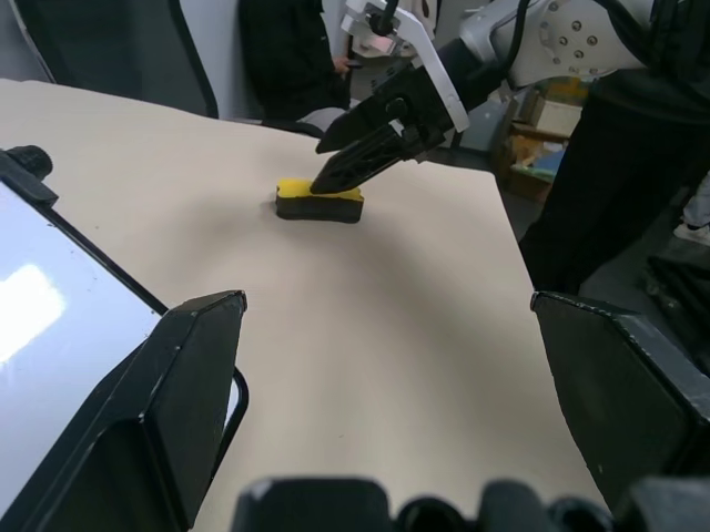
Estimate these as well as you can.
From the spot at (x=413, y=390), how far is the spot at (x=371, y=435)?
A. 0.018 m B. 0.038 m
B
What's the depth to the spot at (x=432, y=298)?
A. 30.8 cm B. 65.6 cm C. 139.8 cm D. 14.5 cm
A
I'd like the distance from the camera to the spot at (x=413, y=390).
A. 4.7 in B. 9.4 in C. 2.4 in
B
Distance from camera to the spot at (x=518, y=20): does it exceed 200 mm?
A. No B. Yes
B
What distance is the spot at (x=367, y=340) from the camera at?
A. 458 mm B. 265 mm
B
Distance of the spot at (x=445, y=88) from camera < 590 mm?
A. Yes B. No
A
